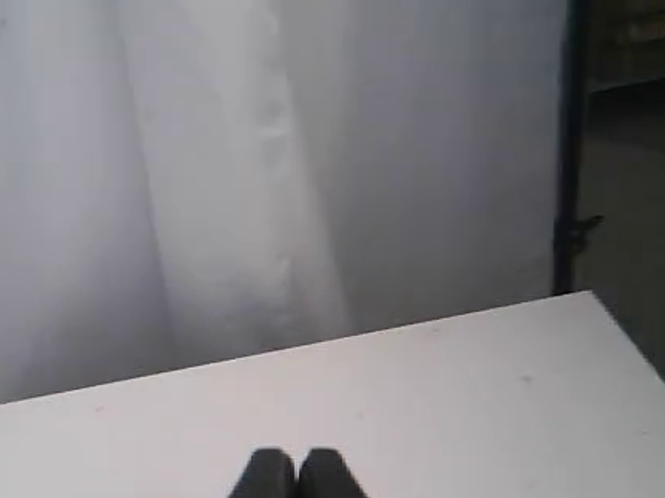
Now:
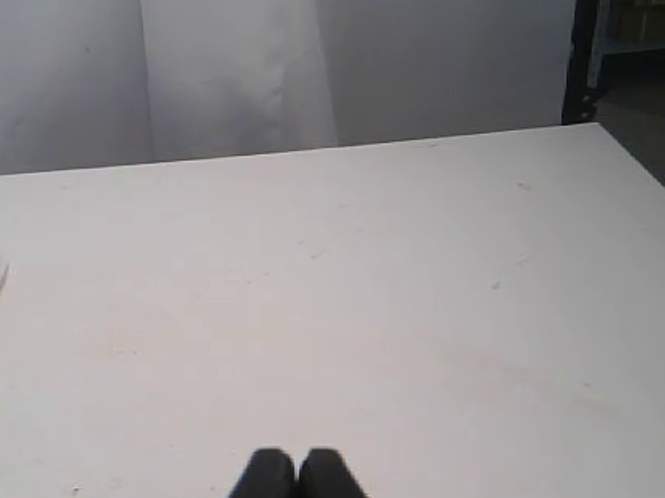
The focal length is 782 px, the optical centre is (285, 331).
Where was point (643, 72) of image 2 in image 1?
[631, 105]
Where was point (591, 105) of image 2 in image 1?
[581, 238]
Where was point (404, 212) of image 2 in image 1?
[416, 422]
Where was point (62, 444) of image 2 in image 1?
out of view
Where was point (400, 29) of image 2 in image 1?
[391, 204]
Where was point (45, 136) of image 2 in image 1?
[69, 333]
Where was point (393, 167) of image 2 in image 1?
[400, 361]
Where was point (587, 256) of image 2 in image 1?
[592, 474]
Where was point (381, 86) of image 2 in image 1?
[378, 253]
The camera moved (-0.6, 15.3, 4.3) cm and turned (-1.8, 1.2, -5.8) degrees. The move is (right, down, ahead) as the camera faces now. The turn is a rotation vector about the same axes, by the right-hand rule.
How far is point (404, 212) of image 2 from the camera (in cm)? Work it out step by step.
In image 1: (416, 422)
Lens distortion: small
With the camera's turn undone = (416, 422) rotated by (1.8, -1.2, 5.8) degrees = (390, 409)
Parallax in y = 409 - 212 = 197 px
Pixels from centre = 409 - 331 = 78 px
Depth = (focal length · move down - pixels from centre · move ahead) / parallax = (782 · 15.3 - 78 · 4.3) / 197 = (11964.6 - 335.4) / 197 = 11629.2 / 197 = 59.0 cm
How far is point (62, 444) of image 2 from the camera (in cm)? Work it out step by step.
In image 1: out of view, so can't triangulate
Depth by eye ≈ 40.0 cm
